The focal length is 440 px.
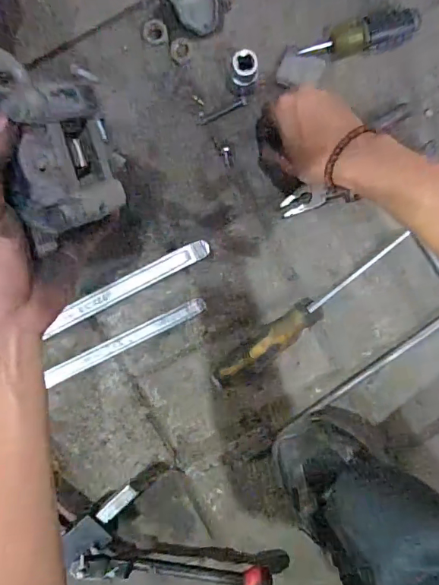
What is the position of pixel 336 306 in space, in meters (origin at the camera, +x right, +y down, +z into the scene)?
(0.132, 0.016, 0.505)

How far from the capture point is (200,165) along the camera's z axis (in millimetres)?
488

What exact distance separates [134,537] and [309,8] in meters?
0.606

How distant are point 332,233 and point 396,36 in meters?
0.215

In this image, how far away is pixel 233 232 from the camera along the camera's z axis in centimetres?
49.1

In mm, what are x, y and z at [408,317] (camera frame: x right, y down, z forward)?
(216, 28, 509)

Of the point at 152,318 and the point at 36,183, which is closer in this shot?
the point at 36,183

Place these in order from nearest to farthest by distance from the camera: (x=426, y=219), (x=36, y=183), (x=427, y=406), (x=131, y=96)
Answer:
(x=36, y=183) → (x=426, y=219) → (x=131, y=96) → (x=427, y=406)

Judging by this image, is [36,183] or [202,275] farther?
[202,275]

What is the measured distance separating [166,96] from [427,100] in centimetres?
29.3

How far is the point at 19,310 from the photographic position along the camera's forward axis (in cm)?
26.4

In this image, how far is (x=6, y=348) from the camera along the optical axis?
258 mm

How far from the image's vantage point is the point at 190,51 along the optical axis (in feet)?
1.567

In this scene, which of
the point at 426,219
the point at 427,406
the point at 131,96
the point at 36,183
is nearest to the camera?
the point at 36,183

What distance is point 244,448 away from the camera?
19.87 inches

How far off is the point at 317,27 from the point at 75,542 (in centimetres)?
60.6

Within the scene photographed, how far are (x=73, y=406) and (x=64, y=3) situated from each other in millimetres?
415

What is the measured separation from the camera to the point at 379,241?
500mm

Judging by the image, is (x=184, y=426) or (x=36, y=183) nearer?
(x=36, y=183)

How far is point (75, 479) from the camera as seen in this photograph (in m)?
0.485

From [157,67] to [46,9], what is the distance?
11.7 centimetres

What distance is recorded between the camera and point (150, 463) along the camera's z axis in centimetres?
49.7

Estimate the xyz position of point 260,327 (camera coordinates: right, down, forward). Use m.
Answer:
(0.045, 0.039, 0.498)
